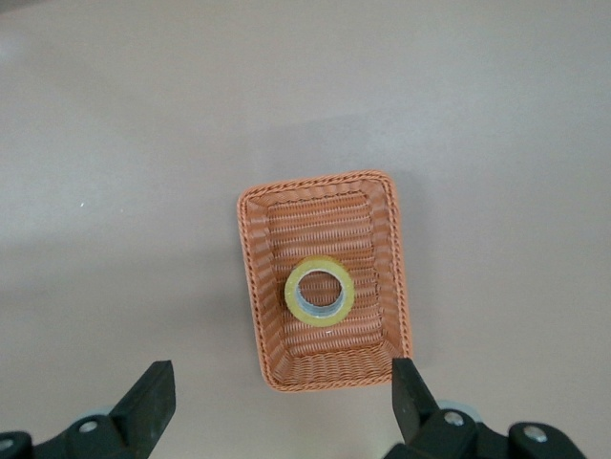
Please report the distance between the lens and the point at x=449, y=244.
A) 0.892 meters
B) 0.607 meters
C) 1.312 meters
B
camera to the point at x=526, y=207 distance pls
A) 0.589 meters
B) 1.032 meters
A
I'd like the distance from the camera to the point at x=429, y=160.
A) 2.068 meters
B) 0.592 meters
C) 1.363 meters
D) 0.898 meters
B
